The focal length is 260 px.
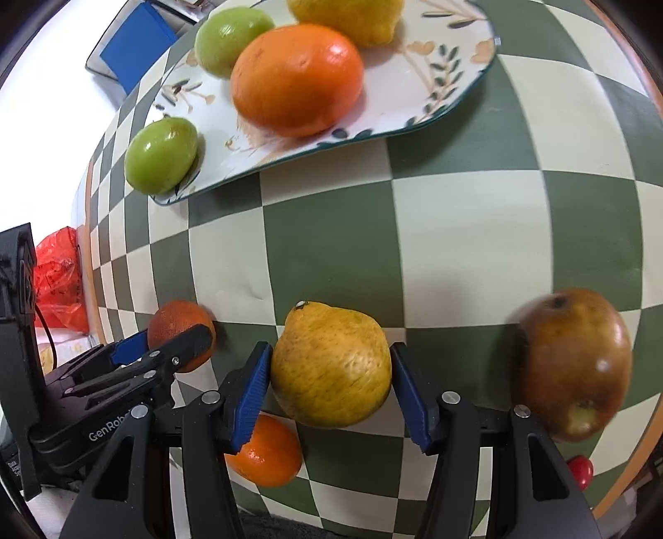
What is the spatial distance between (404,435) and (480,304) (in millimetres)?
94

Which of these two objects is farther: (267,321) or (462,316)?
(267,321)

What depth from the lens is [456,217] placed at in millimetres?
109

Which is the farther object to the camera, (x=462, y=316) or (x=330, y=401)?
(x=462, y=316)

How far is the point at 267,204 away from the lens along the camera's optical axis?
150 mm

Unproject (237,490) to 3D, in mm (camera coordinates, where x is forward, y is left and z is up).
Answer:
(245, 125, -284)

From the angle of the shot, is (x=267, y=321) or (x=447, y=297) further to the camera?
(x=267, y=321)

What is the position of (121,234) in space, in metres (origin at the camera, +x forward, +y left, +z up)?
(0.256, 0.280, 0.064)

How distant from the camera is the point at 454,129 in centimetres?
10.0

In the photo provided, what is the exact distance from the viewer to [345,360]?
0.088 metres

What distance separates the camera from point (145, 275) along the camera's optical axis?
23.2cm

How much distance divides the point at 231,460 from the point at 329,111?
21.5cm

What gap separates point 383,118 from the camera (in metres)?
0.098

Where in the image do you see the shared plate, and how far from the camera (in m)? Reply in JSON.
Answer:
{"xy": [435, 95], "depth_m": 0.085}

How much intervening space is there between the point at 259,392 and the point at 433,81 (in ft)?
0.526

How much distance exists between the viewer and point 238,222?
0.162 metres

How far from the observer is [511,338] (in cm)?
10.5

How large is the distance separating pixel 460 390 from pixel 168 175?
225 mm
